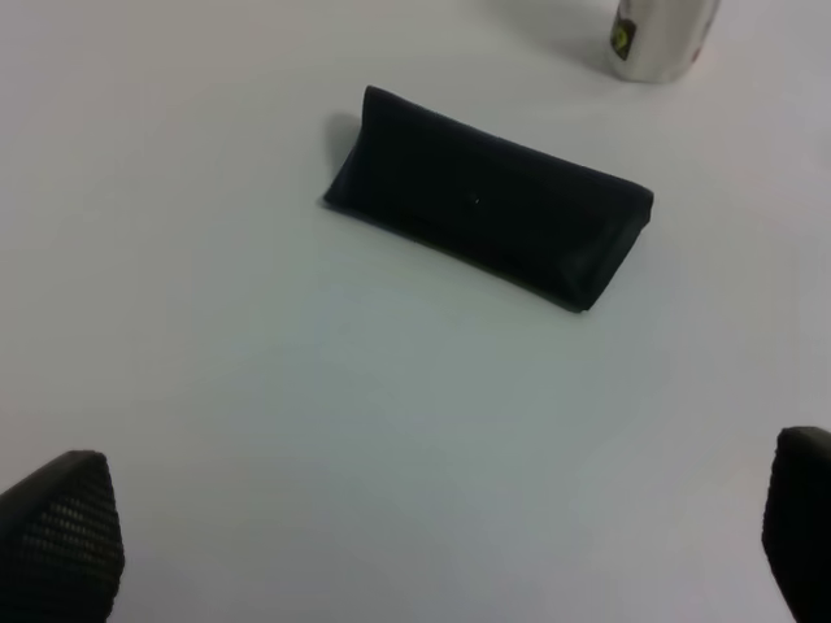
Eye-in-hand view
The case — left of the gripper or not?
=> no
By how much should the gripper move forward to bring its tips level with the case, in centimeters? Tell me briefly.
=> Roughly 28.9 centimetres ahead of the tips.
